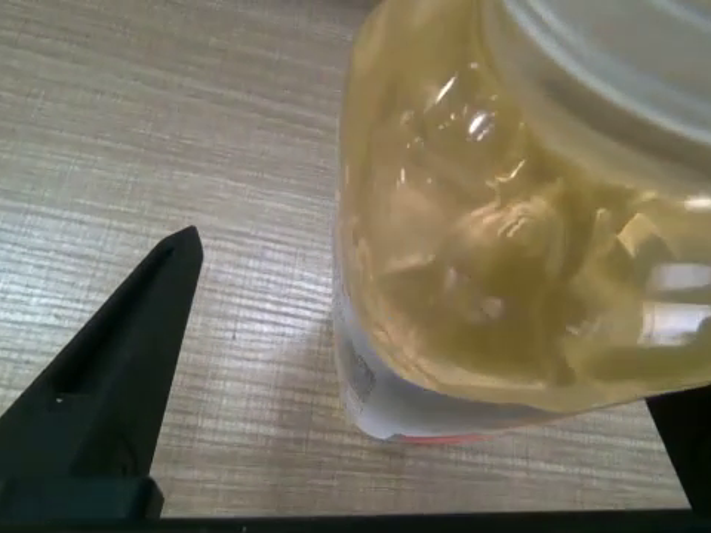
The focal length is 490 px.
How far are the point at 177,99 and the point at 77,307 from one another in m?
0.112

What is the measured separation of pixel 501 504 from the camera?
20.3 centimetres

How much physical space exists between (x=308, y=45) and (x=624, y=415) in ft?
0.826

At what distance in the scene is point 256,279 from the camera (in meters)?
0.214

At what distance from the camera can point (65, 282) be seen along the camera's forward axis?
0.638 feet

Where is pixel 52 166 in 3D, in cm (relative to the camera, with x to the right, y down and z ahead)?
(-13.4, -4.4, 21.1)

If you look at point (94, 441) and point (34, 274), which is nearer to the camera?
point (94, 441)

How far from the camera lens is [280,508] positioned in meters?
0.182

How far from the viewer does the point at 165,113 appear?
9.19 inches

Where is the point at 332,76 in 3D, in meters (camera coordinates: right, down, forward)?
(-0.013, -0.104, 0.265)

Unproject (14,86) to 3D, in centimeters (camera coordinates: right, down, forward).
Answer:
(-15.8, -8.3, 22.0)

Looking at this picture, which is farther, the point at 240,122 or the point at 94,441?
the point at 240,122

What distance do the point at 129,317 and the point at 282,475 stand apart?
0.405 ft

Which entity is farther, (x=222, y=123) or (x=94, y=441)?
(x=222, y=123)

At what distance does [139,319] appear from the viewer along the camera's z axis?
90mm

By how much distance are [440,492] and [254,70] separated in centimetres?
22.4

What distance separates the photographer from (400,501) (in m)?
0.196

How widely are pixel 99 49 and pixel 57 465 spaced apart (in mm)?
237

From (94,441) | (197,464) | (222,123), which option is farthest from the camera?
(222,123)

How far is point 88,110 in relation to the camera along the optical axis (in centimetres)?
22.5

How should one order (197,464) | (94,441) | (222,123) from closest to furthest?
(94,441)
(197,464)
(222,123)

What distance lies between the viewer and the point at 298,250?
0.223 m

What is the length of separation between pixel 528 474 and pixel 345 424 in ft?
0.280
